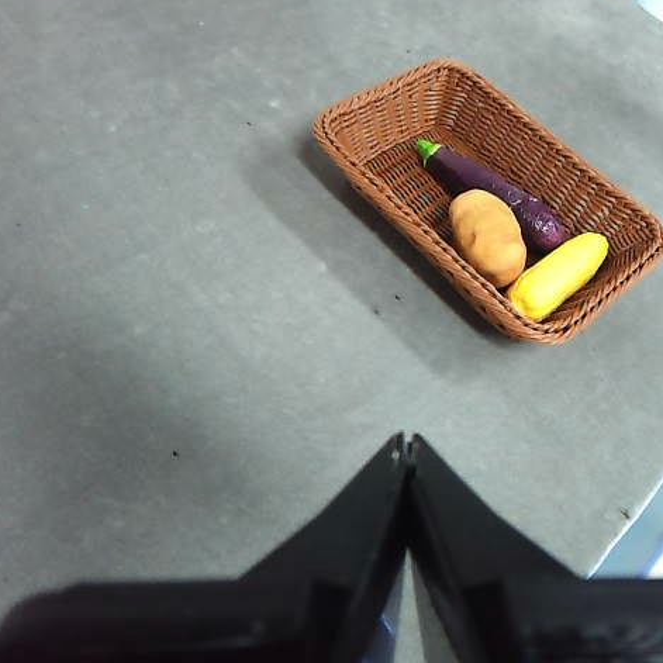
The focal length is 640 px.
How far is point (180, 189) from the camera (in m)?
0.569
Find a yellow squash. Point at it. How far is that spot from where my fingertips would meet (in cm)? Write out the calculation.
Where the fingertips would meet: pixel (405, 455), depth ~ 13.3 cm
Yellow squash: pixel (556, 276), depth ~ 52.0 cm
Ahead = object depth - fingertip depth = 52.0 - 13.3 = 38.7 cm
Right of the fingertips ~ 12.3 cm
Down from the fingertips ~ -6.7 cm
Total distance = sqrt(ahead**2 + right**2 + down**2) = sqrt(38.7**2 + 12.3**2 + (-6.7)**2) = 41.2 cm
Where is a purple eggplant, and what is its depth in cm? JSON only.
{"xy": [497, 189], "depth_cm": 58.7}
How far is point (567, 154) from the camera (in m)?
0.594
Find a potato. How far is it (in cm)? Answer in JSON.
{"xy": [487, 235], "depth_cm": 53.0}
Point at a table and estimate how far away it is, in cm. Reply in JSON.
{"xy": [156, 296], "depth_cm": 50.7}
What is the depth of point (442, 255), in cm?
51.5
